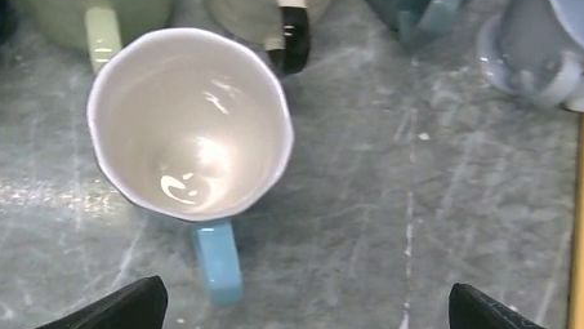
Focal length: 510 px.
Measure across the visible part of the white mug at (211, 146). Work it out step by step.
Real span ~ 7.8 cm
Edge pixels: (142, 207), (280, 87)
Span in the image = sqrt((280 - 142)**2 + (207 - 87)**2) = 183 px
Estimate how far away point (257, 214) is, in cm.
32.5
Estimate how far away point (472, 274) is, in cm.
36.5
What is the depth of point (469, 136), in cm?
37.5
